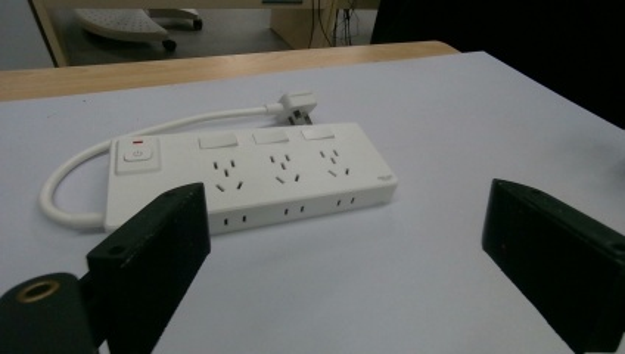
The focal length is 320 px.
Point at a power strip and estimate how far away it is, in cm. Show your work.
Position in the image: (285, 173)
Endpoints: (108, 189), (391, 171)
Apparent size = sqrt((391 - 108)^2 + (189 - 171)^2) = 284 px
Real size ≈ 21.2 cm
Depth = focal length * real size / apparent size = 320 * 21.2 / 284 = 23.9 cm
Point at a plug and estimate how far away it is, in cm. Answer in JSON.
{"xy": [298, 102], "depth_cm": 31.1}
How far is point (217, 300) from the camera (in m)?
0.196
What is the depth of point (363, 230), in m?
0.256
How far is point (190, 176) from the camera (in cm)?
22.8
